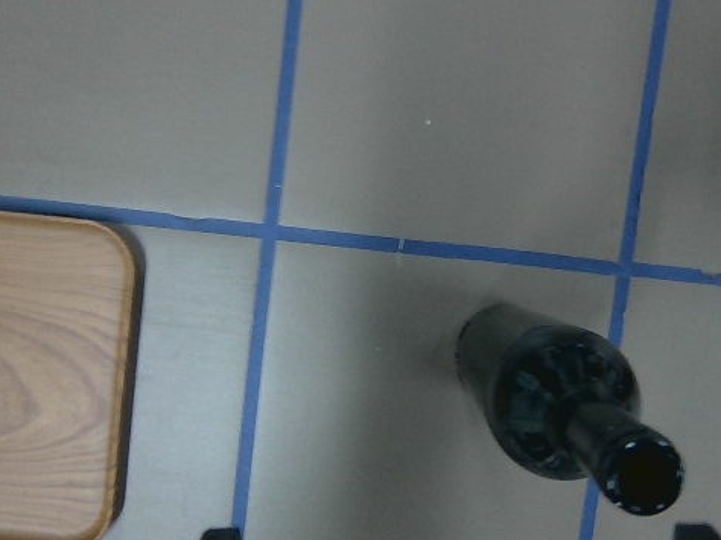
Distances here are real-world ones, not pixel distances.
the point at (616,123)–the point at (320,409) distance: 281 mm
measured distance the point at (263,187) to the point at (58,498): 252 mm
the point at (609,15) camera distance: 467 mm
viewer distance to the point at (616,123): 471 mm
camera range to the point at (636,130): 471 mm
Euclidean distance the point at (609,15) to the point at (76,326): 412 mm
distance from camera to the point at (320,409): 483 mm
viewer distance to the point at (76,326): 479 mm
